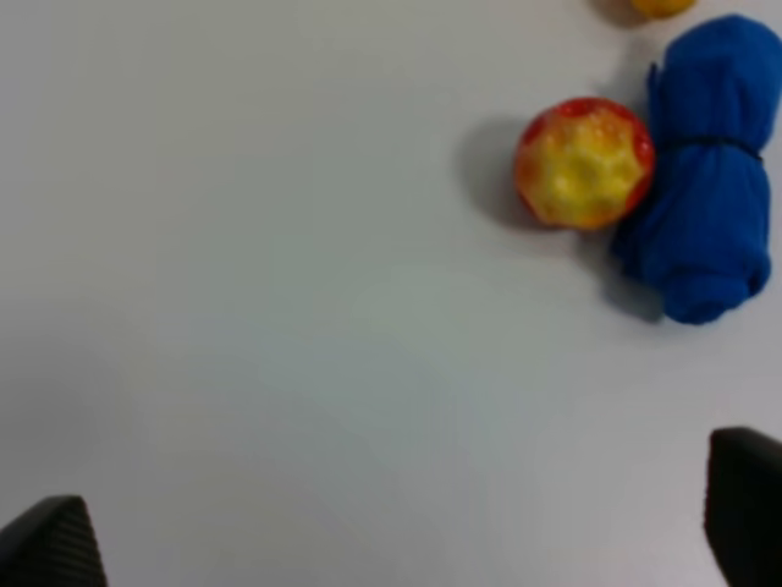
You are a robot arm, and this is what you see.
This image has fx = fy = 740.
Let me know whether the fruit exceeds 1.8 in in width.
yes
I want to know how far the cloth is from the camera. I need it in inches.
14.4 in
Please tell me the depth of the fruit as seen from the camera. I need it in inches.
14.1 in
